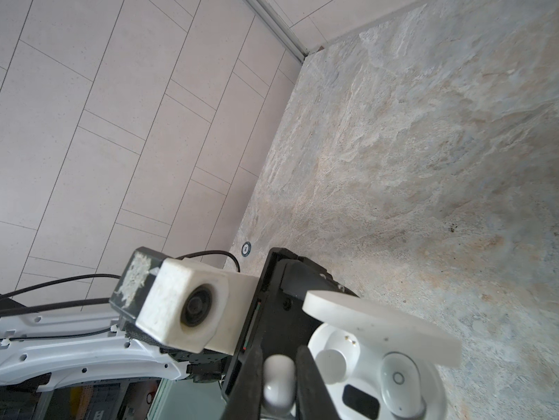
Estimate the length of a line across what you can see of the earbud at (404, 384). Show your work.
Physical span: about 1.5 cm
Edge pixels: (381, 389), (420, 381)
Span in pixels = sqrt((420 - 381)^2 + (389 - 381)^2) = 40 px
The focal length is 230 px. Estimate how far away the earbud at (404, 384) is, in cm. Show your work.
Depth = focal length * physical span / span in pixels = 230 * 1.5 / 40 = 8.6 cm
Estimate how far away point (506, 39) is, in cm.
32.7
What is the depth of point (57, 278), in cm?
57.0
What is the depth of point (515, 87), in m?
0.30
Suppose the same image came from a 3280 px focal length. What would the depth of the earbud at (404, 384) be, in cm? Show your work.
Depth = focal length * physical span / span in pixels = 3280 * 1.5 / 40 = 123.0 cm
